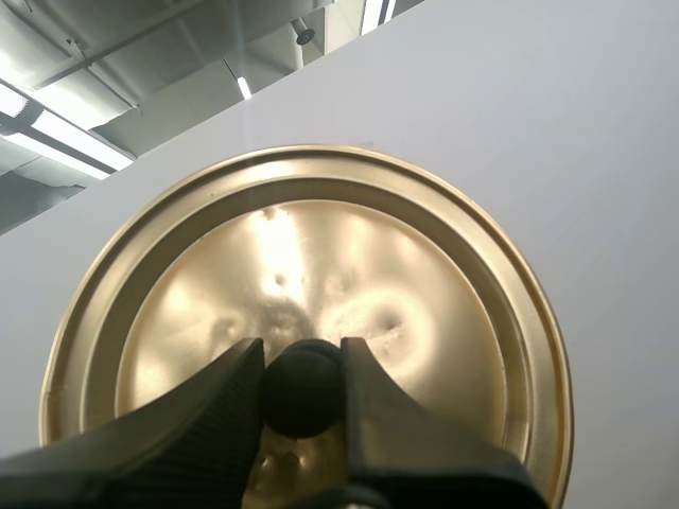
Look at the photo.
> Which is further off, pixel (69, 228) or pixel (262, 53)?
Pixel (262, 53).
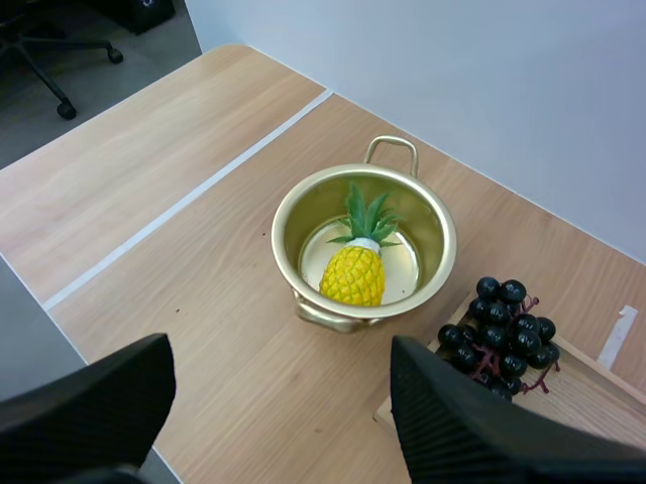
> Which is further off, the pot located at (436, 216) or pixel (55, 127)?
Pixel (55, 127).
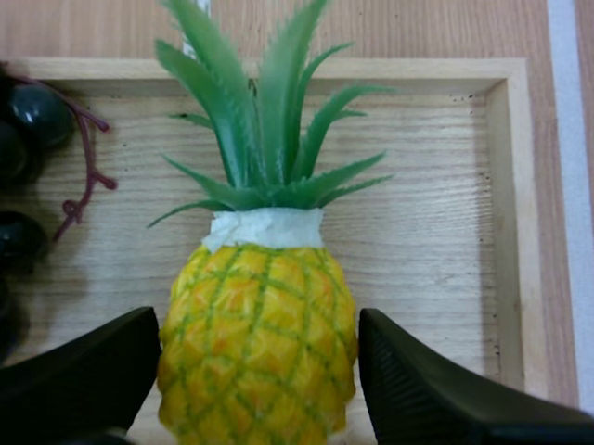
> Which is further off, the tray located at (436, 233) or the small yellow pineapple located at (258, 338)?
The tray.
